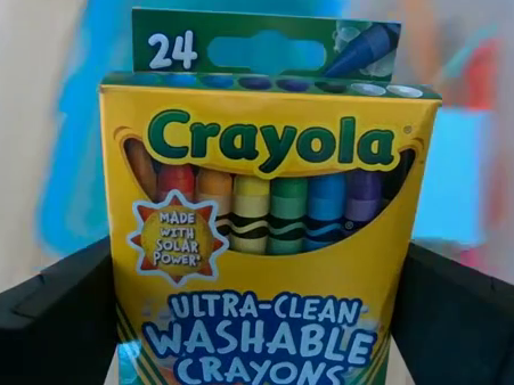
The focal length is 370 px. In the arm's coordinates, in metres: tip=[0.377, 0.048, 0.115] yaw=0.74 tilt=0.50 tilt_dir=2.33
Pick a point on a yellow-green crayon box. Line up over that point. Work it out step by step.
Yellow-green crayon box: pixel (263, 204)
Spot straight below the gripper: (260, 247)
Gap right in the picture ≈ -0.002 m
Gap up in the picture ≈ 0.010 m
Picture right, in the arm's axes = (cos(yaw), sin(yaw)) = (cos(0.74), sin(0.74)) = (0.738, 0.674)
Picture up, in the arm's axes = (-sin(yaw), cos(yaw)) = (-0.674, 0.738)
Move = gap right × picture right + gap up × picture up = -0.002 × (0.738, 0.674) + 0.010 × (-0.674, 0.738) = (-0.008, 0.006) m
New position = tip + move = (0.377, 0.048) + (-0.008, 0.006) = (0.369, 0.054) m
Length of the move = √((-0.008)² + 0.006²) = 0.010 m
Lined up already (within 0.02 m)? 0.010 < 0.02, so yes
